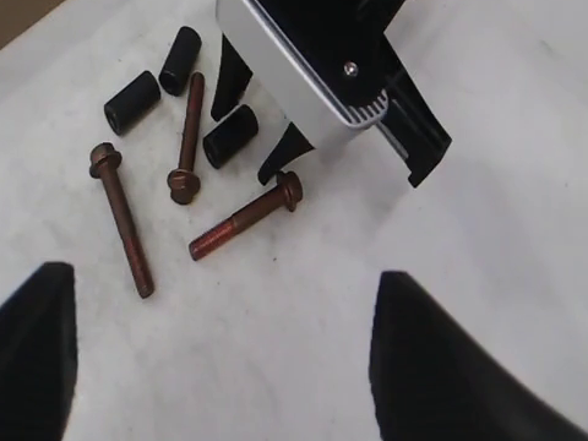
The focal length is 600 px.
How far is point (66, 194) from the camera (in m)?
0.301
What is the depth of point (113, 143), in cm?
31.7
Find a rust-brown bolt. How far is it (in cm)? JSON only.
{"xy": [104, 158], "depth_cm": 30.1}
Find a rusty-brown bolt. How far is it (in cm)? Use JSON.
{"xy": [184, 181], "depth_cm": 29.7}
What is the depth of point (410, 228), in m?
0.306
